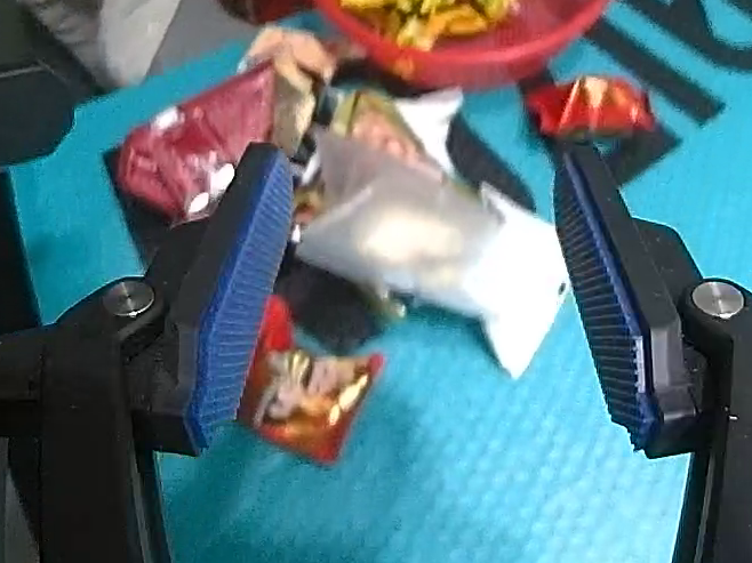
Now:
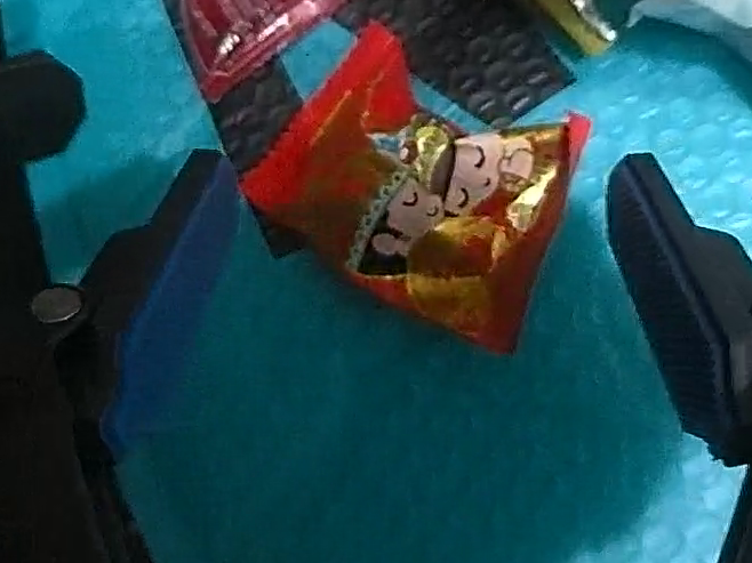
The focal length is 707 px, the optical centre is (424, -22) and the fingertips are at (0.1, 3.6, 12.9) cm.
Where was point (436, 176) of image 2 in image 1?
[302, 378]
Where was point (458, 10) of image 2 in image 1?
[321, 290]
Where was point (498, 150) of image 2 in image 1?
[336, 367]
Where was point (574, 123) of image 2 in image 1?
[375, 358]
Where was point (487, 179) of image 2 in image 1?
[329, 381]
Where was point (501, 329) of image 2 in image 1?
[332, 453]
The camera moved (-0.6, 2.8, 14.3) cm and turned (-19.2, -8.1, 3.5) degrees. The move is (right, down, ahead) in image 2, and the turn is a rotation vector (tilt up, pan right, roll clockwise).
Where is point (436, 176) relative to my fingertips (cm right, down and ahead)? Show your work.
Match in image 1: (302, 378)
Lens distortion: too large to triangulate
Estimated depth ≈ 13.6 cm
Right of the camera = (x - centre x) × depth / focal length = (436 - 424) × 13.6 / 707 = 0.2 cm
Down from the camera = (y - centre y) × depth / focal length = (176 - (-22)) × 13.6 / 707 = 3.8 cm
From the fingertips = (right, down, depth) - fingertips = (0.2, 3.8, 13.6) - (0.1, 3.6, 12.9) = (0.1, 0.2, 0.7) cm
Would closing now pinch that exact spot? maybe
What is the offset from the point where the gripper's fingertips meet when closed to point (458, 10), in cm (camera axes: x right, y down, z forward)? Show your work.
Match in image 1: (321, 290)
Lens distortion: too large to triangulate
Estimated depth ≈ 18.6 cm
Right of the camera = (x - centre x) × depth / focal length = (458 - 424) × 18.6 / 707 = 0.9 cm
Down from the camera = (y - centre y) × depth / focal length = (10 - (-22)) × 18.6 / 707 = 0.8 cm
From the fingertips = (right, down, depth) - fingertips = (0.9, 0.8, 18.6) - (0.1, 3.6, 12.9) = (0.8, -2.8, 5.7) cm
Would closing now pinch that exact spot? no
